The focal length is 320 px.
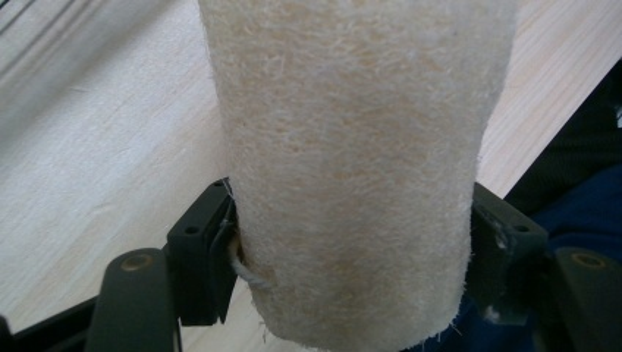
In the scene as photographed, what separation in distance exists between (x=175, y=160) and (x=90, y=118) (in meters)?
0.032

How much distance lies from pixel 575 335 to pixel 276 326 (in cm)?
5.0

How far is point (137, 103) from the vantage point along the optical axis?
116 millimetres

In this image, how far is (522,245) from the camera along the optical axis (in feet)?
0.213

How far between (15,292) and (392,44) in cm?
15.4

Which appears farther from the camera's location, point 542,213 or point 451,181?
point 542,213

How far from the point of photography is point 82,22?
0.107 m

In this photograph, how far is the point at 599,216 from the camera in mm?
232

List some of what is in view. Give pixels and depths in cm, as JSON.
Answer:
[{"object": "loofah", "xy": [344, 169], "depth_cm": 4.5}]

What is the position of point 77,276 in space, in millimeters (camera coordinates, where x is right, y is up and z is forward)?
(-90, -39, 122)

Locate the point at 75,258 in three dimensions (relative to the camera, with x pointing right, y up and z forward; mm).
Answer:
(-90, -32, 120)

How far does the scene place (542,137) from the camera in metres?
0.169

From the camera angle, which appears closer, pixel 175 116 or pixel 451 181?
pixel 451 181

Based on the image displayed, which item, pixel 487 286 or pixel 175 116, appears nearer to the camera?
pixel 487 286

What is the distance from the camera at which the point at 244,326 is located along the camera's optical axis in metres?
0.145

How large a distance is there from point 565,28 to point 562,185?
0.398ft

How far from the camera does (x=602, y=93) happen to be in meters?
0.236

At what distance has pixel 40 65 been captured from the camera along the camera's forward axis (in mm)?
106
